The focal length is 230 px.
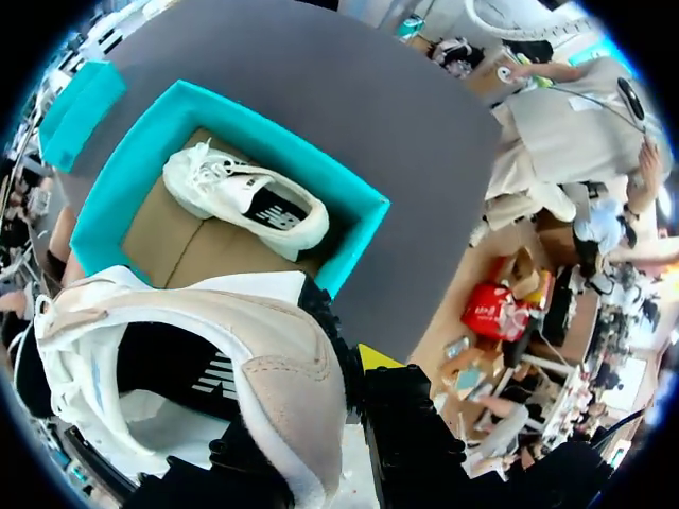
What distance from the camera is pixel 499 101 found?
124.3 centimetres

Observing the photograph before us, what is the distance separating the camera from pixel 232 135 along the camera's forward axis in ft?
0.95

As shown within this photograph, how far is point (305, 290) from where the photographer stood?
0.392ft

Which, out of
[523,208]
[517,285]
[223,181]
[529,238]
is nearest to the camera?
[223,181]

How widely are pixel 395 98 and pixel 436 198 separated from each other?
0.863 feet

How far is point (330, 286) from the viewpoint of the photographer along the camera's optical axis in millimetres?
231

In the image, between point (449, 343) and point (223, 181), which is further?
point (449, 343)

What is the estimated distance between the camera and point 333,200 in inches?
12.36

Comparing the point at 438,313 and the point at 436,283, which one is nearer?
the point at 436,283

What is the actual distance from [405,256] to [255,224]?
269 millimetres

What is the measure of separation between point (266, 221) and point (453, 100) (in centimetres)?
61.5

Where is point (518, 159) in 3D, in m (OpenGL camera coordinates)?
(0.708, 0.393, -0.602)

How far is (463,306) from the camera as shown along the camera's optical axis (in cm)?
130.2

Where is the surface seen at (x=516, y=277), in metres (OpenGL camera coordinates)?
(1.182, -0.118, -1.142)

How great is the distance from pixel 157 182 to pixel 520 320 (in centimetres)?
177.7

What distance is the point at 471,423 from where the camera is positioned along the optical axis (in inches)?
53.64

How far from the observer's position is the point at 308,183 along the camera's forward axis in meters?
0.31

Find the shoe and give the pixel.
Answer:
(264, 370)
